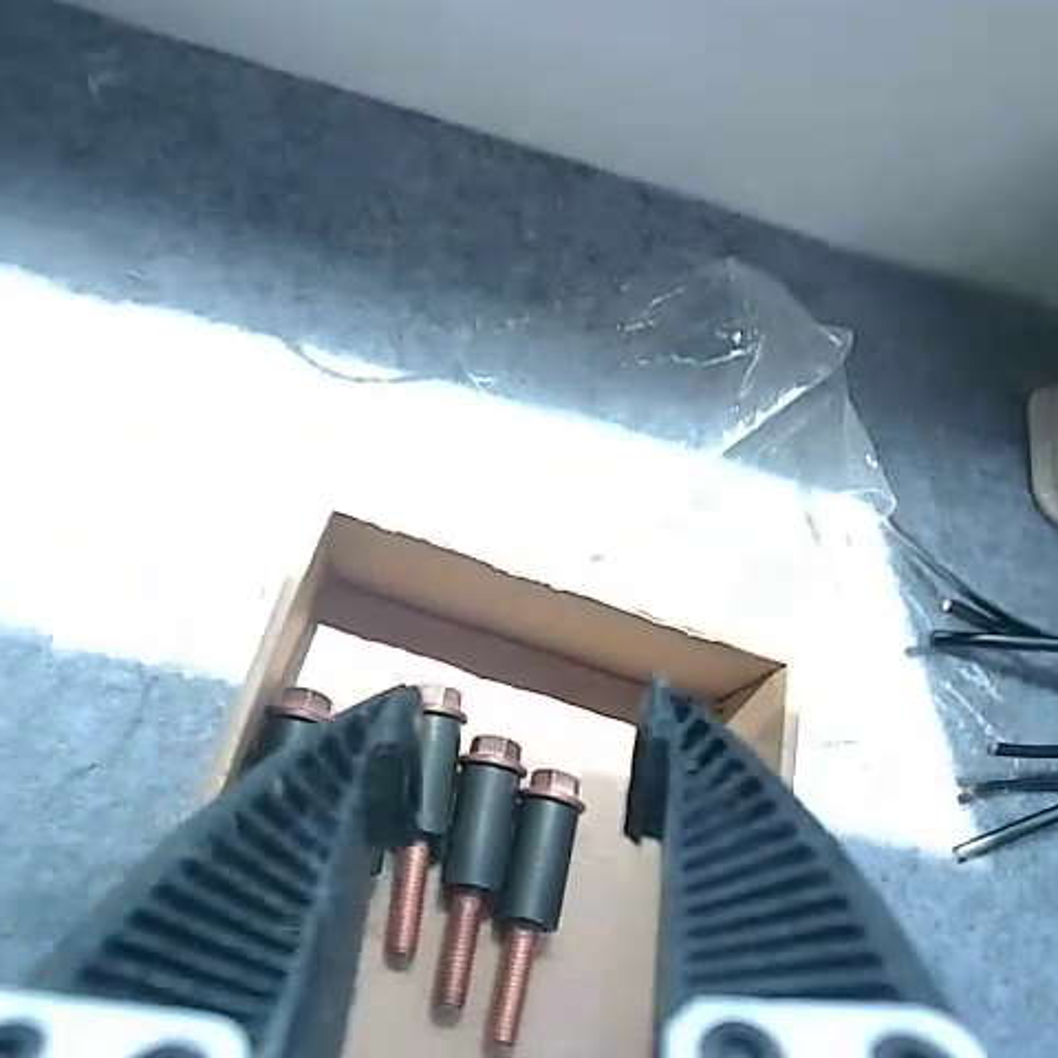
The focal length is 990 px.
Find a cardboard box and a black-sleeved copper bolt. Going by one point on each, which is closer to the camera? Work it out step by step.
Cardboard box: pixel (384, 607), depth ≈ 32.4 cm
Black-sleeved copper bolt: pixel (532, 893), depth ≈ 28.1 cm
Comparison: 28.1 < 32.4
Closer to the camera: black-sleeved copper bolt
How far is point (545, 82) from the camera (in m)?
0.398
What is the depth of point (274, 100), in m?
0.400
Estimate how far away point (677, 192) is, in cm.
43.8
